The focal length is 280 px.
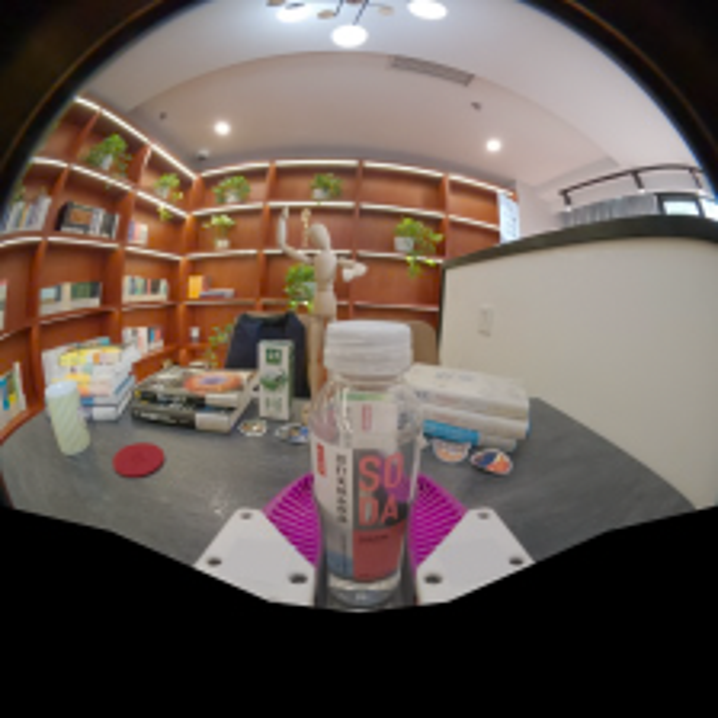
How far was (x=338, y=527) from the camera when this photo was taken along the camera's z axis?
9.9cm

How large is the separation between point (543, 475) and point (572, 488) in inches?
2.10

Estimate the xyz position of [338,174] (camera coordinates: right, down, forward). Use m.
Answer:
(-0.208, -1.683, 2.176)

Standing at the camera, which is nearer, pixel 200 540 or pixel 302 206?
pixel 200 540

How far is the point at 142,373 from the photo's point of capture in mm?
1825

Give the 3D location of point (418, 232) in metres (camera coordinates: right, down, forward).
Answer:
(0.469, -1.021, 2.098)

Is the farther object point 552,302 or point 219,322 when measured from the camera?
point 219,322

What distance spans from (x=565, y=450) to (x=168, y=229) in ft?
10.03

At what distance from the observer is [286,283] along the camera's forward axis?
85.05 inches

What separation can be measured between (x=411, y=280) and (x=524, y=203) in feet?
4.63

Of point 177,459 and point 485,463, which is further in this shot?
point 485,463

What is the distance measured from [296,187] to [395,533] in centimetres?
271.1

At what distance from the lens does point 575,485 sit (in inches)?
10.24

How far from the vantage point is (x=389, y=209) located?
85.71 inches

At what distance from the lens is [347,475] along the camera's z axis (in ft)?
0.30

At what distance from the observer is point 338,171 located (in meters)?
2.16

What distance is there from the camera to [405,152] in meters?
1.96

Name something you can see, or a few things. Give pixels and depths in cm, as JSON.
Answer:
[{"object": "white cap", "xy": [367, 341], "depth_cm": 9.2}]
